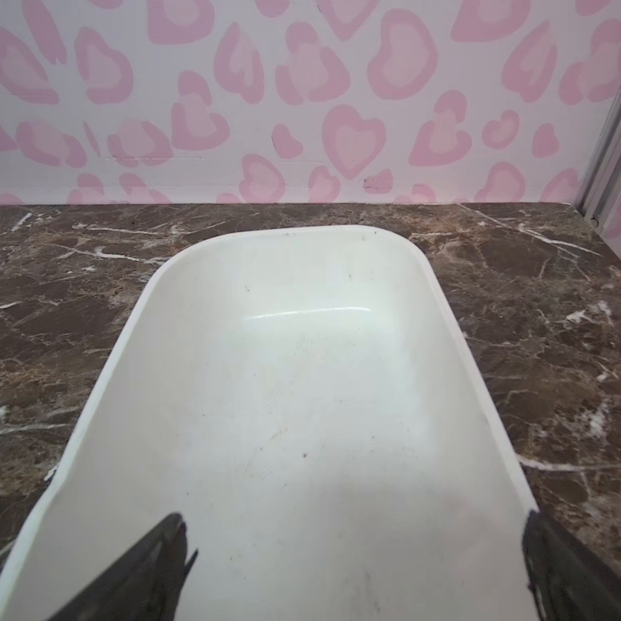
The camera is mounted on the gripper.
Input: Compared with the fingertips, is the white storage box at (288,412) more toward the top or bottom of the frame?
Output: top
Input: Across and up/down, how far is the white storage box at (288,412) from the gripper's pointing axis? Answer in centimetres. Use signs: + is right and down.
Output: -4.3, 6.1
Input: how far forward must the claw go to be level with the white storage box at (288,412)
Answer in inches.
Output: 4.1
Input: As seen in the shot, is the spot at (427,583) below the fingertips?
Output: yes
